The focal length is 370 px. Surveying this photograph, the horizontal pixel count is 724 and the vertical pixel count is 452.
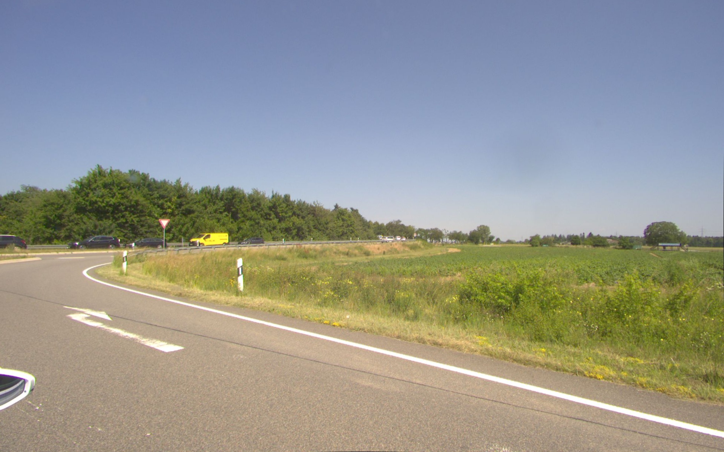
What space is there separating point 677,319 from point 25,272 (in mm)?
22406

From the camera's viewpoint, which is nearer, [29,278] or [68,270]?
[29,278]

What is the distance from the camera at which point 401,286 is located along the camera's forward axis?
411 inches

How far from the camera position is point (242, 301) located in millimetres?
8946

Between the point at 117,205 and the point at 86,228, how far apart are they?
4.56 meters

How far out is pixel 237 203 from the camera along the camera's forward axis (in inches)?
2603

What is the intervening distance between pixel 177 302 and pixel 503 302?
758 centimetres

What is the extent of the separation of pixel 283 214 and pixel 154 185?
23.6 metres

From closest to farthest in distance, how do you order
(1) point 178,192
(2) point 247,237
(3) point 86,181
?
(3) point 86,181
(1) point 178,192
(2) point 247,237

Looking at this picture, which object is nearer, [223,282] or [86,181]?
[223,282]

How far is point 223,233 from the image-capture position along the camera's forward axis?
170ft

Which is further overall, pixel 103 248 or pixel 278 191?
pixel 278 191

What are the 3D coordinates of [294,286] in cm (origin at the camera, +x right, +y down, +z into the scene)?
(-242, 184, 1320)

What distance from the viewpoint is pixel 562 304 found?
7.55 meters

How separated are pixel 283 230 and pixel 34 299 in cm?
6329

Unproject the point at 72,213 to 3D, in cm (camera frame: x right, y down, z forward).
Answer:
(-3620, -234, 4624)

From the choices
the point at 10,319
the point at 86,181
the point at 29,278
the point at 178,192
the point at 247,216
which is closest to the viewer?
the point at 10,319

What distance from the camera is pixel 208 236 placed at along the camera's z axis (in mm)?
49874

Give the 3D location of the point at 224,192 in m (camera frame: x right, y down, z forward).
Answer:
(-24.10, -6.75, 64.73)

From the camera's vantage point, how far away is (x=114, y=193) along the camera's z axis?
157 feet

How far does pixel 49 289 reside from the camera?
1091 cm

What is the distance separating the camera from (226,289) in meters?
12.3

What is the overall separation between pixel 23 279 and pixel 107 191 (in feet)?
127
